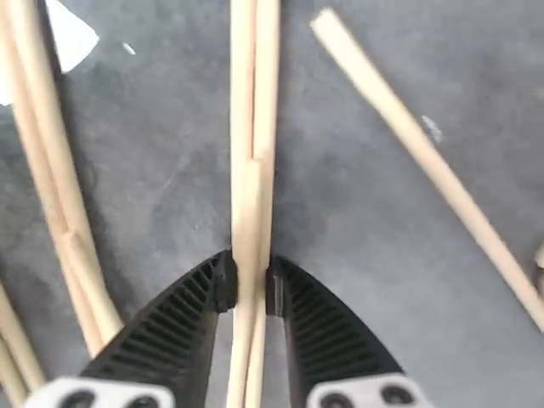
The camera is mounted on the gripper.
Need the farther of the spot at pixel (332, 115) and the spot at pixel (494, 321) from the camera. spot at pixel (494, 321)
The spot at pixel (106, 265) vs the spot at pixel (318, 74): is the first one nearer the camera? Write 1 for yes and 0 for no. 0
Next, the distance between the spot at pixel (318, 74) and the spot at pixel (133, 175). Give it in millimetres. 63
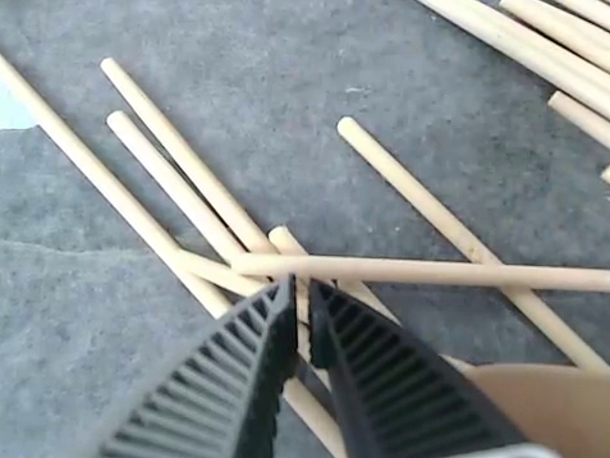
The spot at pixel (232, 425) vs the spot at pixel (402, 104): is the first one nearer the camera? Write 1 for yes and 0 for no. 1
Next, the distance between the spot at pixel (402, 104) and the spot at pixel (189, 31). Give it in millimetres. 65
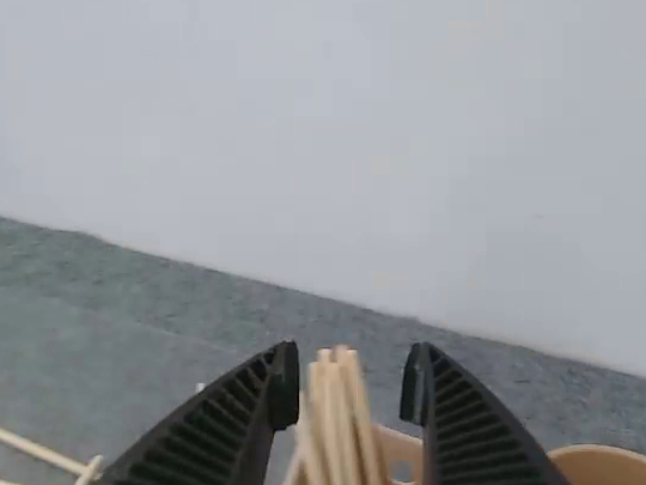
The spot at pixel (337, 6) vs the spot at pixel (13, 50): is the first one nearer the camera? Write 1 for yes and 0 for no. 1
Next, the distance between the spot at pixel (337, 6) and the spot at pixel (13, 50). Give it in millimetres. 274
